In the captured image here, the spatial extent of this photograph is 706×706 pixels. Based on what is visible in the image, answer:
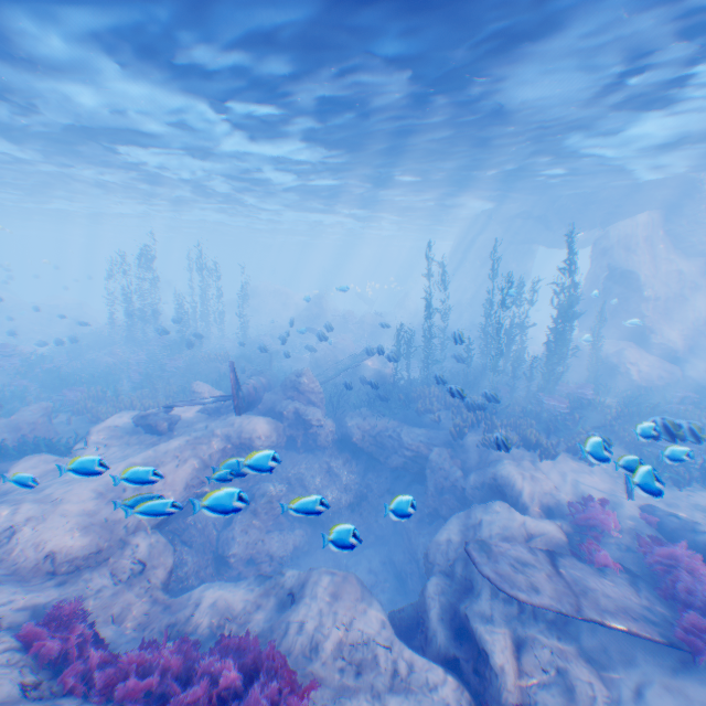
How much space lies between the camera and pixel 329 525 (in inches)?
587

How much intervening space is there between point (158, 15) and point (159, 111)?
6174mm

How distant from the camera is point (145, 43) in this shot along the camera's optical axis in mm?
10008

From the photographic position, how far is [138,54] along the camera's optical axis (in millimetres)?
10523

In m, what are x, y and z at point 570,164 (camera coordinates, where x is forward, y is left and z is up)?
(19.03, -11.75, 10.14)

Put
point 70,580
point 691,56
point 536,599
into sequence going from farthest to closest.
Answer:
1. point 691,56
2. point 70,580
3. point 536,599

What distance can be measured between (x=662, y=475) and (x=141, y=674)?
52.1 ft

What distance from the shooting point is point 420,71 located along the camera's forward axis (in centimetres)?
1093

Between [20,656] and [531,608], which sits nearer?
[20,656]

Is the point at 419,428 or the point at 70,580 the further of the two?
the point at 419,428

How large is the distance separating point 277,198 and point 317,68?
19.4 metres

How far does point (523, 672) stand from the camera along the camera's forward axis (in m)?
6.42

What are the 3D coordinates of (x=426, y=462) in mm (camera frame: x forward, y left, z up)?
(13570, -2820, -4220)

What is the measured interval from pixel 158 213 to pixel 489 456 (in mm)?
41356

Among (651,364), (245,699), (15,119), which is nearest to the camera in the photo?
(245,699)

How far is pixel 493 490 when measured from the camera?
37.2 feet

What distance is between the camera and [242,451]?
1309cm

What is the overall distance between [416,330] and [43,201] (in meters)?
37.4

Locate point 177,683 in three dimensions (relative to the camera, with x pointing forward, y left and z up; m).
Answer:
(5.20, 2.59, -4.86)

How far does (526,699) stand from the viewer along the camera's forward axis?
6.09 meters

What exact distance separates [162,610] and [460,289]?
38.3 meters

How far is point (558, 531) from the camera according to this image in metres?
9.15

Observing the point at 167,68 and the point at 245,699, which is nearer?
the point at 245,699
